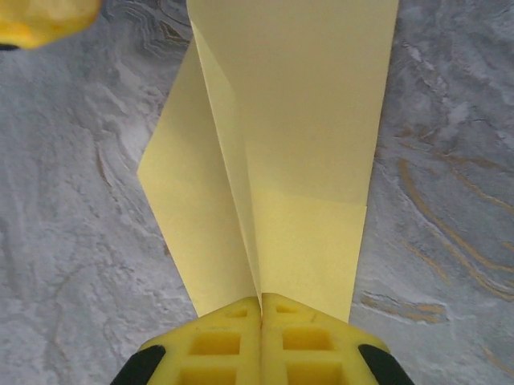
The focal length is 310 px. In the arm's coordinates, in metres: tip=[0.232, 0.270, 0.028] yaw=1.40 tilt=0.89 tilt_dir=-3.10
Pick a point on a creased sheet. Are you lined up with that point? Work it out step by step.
Creased sheet: pixel (305, 120)
Where the gripper would land if lowered vertically: (271, 313)
Offset right in the image ≈ 0.018 m
Offset up in the image ≈ 0.072 m
Image right, in the arm's axes = (cos(yaw), sin(yaw)) = (cos(1.40), sin(1.40)) = (0.170, 0.985)
Image up, in the arm's axes = (-sin(yaw), cos(yaw)) = (-0.985, 0.170)
Move = offset right * image right + offset up * image up = 0.018 * (0.170, 0.985) + 0.072 * (-0.985, 0.170) = (-0.068, 0.030) m
Goal = tip + move = (0.232, 0.270) + (-0.068, 0.030) = (0.164, 0.300) m
Length of the move = sqrt((-0.068)^2 + 0.030^2) = 0.074 m
Lined up (within 0.02 m)? 0.074 >= 0.02, so no
